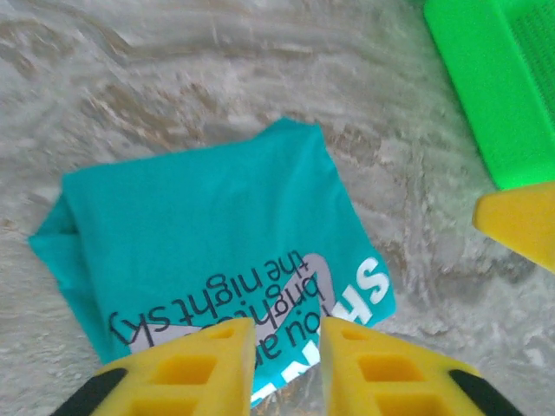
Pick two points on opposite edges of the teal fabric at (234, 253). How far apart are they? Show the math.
Real span ≈ 20.7 cm
Opposite edges: (83, 326), (348, 198)
Span in the image = √((348 - 83)² + (326 - 198)²) = 294 px
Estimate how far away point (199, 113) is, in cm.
28.8
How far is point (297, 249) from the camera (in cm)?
24.0
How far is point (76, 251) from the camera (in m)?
0.205
